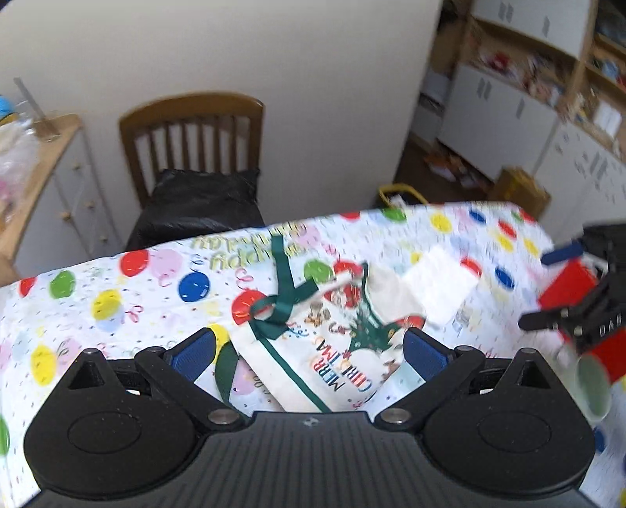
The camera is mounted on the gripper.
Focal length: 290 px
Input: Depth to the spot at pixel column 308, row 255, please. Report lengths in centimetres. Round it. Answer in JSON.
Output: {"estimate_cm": 37}
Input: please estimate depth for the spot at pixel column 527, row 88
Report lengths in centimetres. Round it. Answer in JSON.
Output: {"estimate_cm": 157}
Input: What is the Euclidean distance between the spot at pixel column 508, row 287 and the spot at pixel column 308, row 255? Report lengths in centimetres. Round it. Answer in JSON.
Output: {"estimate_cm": 32}
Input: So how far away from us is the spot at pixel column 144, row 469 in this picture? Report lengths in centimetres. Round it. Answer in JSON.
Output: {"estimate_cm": 4}
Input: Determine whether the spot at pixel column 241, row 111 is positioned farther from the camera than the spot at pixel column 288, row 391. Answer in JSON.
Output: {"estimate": true}
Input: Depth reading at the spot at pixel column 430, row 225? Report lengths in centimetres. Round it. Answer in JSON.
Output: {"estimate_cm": 45}
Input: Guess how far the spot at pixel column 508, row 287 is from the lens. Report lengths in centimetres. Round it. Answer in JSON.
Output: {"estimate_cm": 38}
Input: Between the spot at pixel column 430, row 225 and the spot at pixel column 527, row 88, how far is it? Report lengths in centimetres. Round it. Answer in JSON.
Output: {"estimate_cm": 235}
